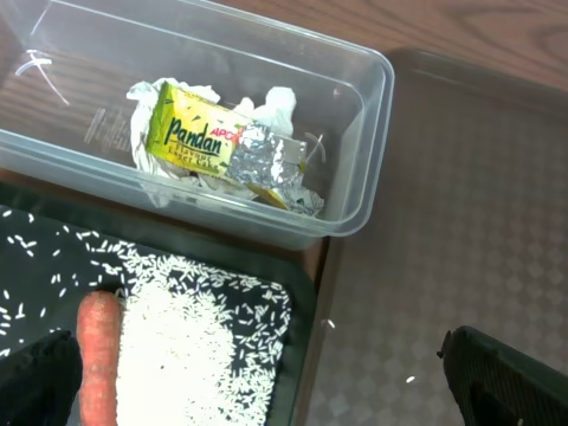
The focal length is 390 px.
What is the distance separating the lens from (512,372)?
72 mm

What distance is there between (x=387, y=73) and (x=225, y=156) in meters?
0.125

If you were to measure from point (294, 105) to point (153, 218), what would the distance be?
0.144 metres

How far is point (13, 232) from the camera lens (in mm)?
277

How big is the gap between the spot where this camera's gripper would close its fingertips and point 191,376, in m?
0.196

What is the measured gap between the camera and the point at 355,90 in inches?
11.10

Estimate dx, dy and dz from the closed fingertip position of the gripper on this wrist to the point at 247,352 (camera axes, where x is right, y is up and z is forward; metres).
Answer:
(-0.019, -0.067, 0.182)

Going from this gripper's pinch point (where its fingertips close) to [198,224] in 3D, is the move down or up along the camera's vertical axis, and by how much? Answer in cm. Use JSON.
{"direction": "up", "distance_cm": 2.5}

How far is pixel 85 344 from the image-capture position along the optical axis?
24.1 cm

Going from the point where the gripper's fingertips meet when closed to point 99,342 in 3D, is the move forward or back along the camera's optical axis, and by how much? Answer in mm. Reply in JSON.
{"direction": "forward", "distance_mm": 147}

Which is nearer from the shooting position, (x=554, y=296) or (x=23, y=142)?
(x=23, y=142)

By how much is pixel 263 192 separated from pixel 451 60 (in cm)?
25.2

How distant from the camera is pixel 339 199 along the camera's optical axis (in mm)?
275

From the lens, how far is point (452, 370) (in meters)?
0.092

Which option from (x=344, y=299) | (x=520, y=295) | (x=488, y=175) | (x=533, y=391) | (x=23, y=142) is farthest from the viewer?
(x=488, y=175)

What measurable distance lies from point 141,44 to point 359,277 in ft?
0.825

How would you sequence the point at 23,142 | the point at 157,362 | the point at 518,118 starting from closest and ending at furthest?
the point at 23,142
the point at 157,362
the point at 518,118

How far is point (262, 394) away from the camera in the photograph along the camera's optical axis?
0.885 ft

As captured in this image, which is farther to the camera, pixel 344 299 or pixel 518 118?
pixel 518 118

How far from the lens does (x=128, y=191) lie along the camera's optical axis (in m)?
0.260

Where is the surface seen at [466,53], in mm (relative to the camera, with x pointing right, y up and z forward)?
(185, 162, 400)

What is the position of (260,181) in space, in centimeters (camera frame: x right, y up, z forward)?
(-1.8, 2.3, 28.7)

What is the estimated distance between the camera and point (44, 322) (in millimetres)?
261

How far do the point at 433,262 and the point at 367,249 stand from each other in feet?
0.183

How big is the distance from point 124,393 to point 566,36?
540 mm

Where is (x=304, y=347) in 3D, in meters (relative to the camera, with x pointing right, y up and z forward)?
(0.014, -0.096, 0.277)

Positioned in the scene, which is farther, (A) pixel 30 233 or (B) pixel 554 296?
(B) pixel 554 296
